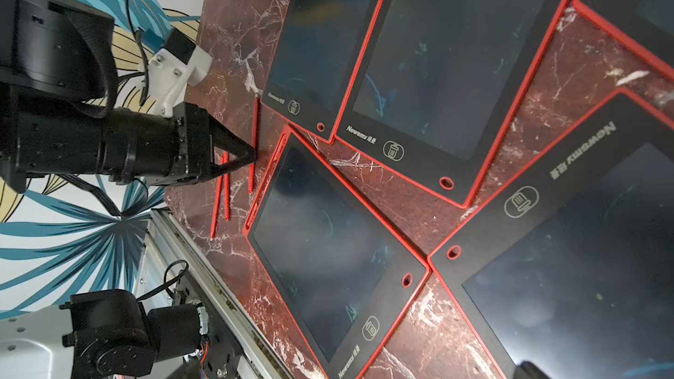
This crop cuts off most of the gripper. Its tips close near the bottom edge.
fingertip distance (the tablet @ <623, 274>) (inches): 6
